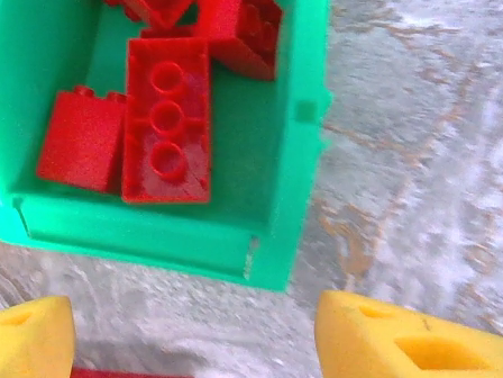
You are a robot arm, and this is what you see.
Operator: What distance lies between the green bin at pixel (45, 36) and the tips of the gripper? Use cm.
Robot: I estimate 13.5 cm.
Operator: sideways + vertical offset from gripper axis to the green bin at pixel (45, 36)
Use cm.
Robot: Move 6.1 cm to the left and 3.7 cm up.
